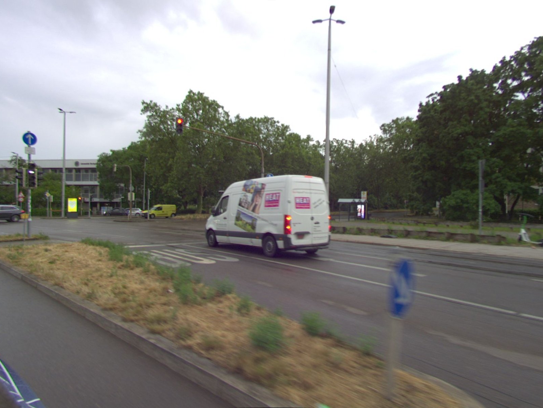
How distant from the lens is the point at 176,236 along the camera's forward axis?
21302 mm

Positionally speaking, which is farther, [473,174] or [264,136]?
[264,136]

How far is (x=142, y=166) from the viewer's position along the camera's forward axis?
6210 centimetres

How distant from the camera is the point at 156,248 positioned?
13.8 metres

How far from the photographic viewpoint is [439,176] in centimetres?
3442

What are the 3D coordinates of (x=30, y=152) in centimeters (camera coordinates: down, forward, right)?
(-230, 1580, -1119)

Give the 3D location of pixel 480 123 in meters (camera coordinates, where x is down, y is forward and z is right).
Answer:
(-7.40, 32.14, 19.89)

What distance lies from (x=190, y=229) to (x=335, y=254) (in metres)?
20.0

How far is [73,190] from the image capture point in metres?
60.4

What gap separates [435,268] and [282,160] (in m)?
39.6

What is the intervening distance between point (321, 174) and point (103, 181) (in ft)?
133

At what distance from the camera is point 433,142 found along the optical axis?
123 ft

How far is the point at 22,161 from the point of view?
196 ft

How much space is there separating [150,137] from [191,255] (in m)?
36.9

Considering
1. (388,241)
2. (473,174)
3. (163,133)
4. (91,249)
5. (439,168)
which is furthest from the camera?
(163,133)

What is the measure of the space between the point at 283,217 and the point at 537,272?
673 cm

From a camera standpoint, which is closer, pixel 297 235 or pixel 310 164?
pixel 297 235

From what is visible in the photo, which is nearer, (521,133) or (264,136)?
(521,133)

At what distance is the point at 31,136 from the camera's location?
1584 centimetres

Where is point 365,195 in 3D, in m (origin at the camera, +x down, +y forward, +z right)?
(-1.18, 48.04, 13.33)

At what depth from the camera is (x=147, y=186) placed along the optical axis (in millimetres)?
70570

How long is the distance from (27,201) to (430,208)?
203 feet

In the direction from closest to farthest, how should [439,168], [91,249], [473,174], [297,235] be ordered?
1. [297,235]
2. [91,249]
3. [439,168]
4. [473,174]
